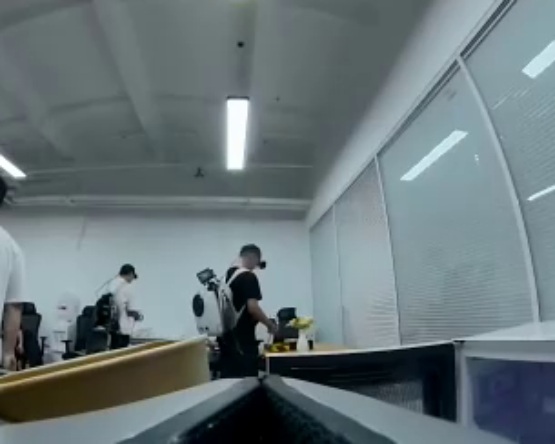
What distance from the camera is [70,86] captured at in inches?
102.11

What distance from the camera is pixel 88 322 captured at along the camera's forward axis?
304.5 cm

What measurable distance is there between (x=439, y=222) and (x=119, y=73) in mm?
3303

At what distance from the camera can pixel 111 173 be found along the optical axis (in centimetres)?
394.6

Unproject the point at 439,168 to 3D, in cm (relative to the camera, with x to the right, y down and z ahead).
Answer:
(93.7, -32.0, 148.0)

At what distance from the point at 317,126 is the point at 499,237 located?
2.832 m

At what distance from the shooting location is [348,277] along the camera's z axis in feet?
8.571

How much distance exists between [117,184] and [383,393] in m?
4.499

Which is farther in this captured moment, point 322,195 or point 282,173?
point 282,173

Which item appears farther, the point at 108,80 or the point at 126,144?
the point at 126,144

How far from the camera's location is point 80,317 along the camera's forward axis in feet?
10.083

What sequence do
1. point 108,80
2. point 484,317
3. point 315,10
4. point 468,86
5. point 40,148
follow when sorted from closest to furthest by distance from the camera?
point 484,317 < point 468,86 < point 315,10 < point 108,80 < point 40,148

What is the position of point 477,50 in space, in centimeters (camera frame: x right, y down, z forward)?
(102.8, -89.7, 114.0)

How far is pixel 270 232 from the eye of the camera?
158.13 inches

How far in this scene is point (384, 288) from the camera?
1983 mm

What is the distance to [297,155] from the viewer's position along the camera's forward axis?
3994 mm

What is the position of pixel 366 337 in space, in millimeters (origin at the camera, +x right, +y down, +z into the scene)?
(762, 968, 2165)

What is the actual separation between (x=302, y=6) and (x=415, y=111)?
4.534 feet

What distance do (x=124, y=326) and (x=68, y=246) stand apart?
188.8 cm

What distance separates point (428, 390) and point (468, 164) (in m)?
1.263

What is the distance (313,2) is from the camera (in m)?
2.056

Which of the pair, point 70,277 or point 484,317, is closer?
point 484,317

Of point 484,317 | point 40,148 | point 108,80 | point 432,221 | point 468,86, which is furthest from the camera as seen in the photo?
point 40,148
